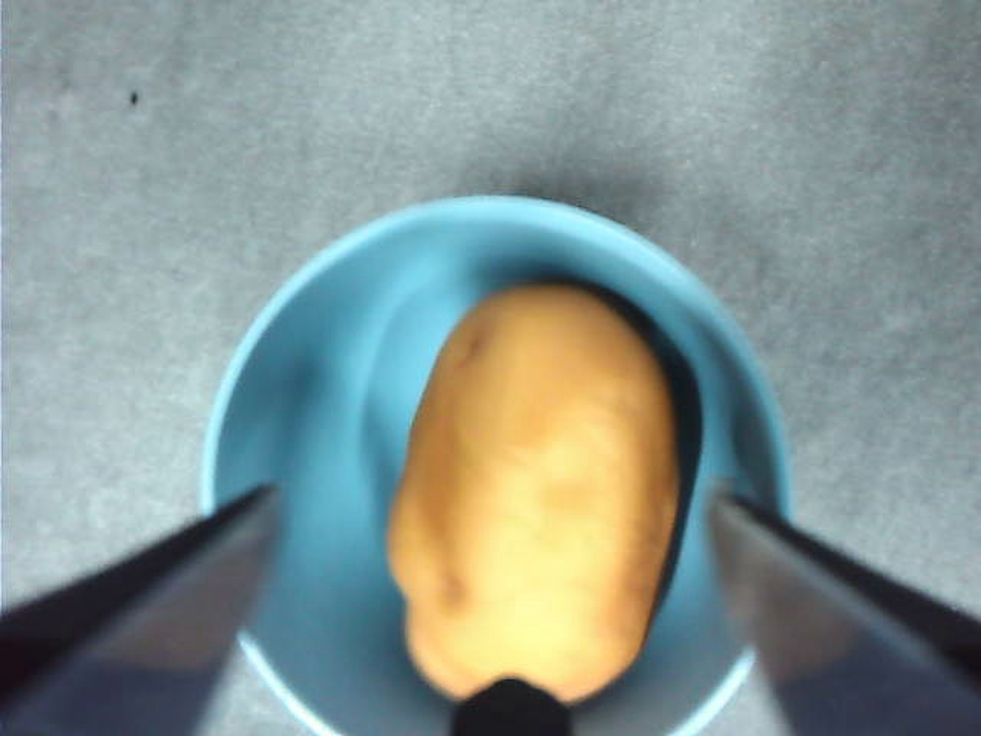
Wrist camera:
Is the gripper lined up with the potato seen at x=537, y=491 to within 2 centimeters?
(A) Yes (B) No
(A) Yes
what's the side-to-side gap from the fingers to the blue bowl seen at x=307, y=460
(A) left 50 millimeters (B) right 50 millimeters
(A) left 50 millimeters
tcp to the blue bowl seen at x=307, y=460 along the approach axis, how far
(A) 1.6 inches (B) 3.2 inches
(A) 1.6 inches
